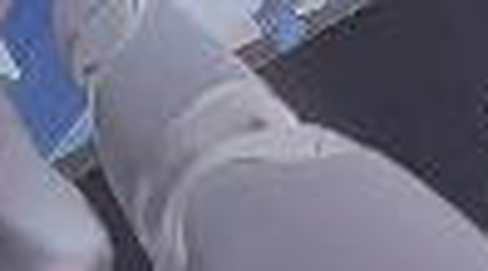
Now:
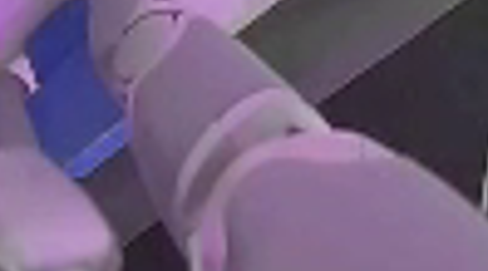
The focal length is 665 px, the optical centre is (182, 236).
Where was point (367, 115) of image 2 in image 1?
out of view
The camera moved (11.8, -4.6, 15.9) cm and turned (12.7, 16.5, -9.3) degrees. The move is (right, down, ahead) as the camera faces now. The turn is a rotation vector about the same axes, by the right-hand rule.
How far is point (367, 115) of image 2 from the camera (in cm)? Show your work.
Same point in image 1: out of view, so can't triangulate
Estimated depth ≈ 66.2 cm
